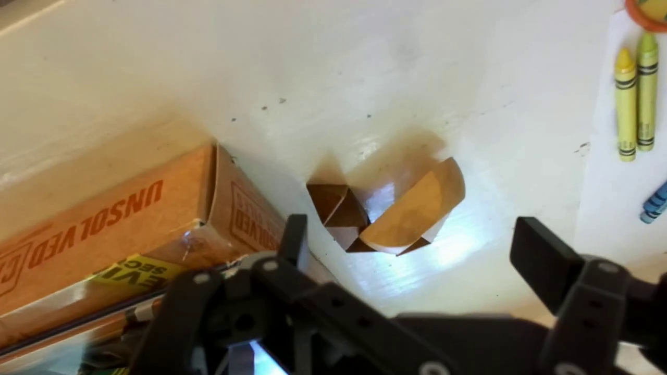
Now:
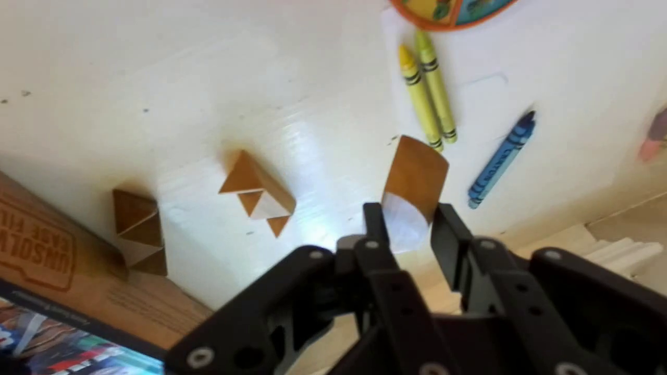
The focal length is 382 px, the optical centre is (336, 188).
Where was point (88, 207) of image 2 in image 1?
[293, 199]
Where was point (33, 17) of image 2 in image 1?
[310, 34]
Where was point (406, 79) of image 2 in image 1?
[619, 83]
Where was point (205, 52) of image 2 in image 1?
[435, 61]
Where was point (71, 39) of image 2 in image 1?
[331, 52]
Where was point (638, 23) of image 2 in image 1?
out of view
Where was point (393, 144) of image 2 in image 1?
[580, 151]
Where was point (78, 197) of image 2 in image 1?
[289, 194]
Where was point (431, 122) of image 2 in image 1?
[632, 128]
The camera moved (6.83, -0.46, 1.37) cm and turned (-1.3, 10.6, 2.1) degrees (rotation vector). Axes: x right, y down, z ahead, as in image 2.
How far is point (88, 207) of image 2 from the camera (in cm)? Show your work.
Same point in image 1: (293, 199)
Lens distortion: small
Without the rotation = (293, 199) rotated by (1.3, -10.6, -2.1) degrees = (219, 194)
Shift in x = 219 − 88 = 131 px
Pixels from centre = 219 − 336 = -117 px
Depth = (focal length × move right − pixels from centre × move ahead) / shift = (382 × 6.83 − (-117) × 1.37) / 131 = (2609.06 − (-160.29)) / 131 = 2769.35 / 131 = 21.1 cm
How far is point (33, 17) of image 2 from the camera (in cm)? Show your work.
Same point in image 1: (310, 34)
Lens distortion: small
Without the rotation = (310, 34) rotated by (1.3, -10.6, -2.1) degrees = (231, 21)
Shift in x = 231 − 33 = 198 px
Pixels from centre = 231 − 336 = -105 px
Depth = (focal length × move right − pixels from centre × move ahead) / shift = (382 × 6.83 − (-105) × 1.37) / 198 = (2609.06 − (-143.85)) / 198 = 2752.91 / 198 = 13.9 cm
